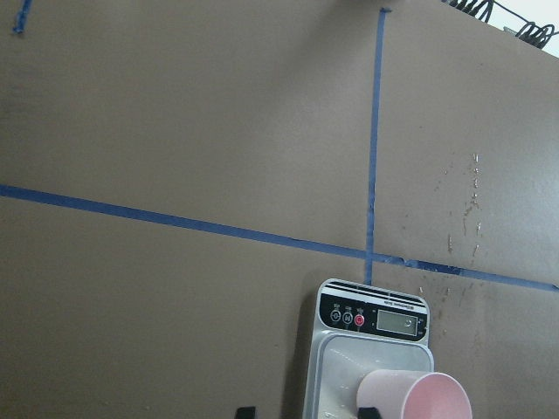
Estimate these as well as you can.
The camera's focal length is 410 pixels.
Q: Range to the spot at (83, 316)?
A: 14.2in
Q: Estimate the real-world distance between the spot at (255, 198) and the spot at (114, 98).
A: 6.8in
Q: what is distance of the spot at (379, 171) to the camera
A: 20.2in
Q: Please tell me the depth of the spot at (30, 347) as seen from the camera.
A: 13.4in
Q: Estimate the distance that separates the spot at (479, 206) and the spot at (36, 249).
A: 21.1in
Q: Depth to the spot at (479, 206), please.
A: 22.3in
